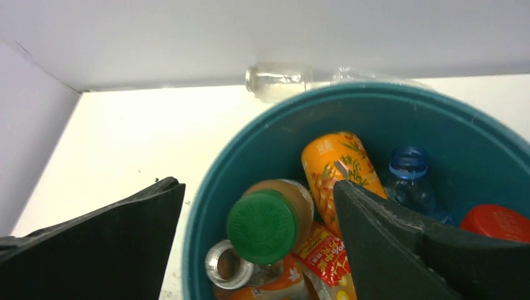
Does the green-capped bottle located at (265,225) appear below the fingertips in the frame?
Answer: Yes.
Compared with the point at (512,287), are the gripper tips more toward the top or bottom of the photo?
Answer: The gripper tips are nearer the top of the photo than the point at (512,287).
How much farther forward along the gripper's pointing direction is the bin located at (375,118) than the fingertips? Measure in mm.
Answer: About 89 millimetres, forward only.
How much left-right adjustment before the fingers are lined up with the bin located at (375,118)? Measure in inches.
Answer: 4.0 inches right, approximately.
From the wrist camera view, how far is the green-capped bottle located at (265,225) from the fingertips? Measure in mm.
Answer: Something like 23 millimetres.
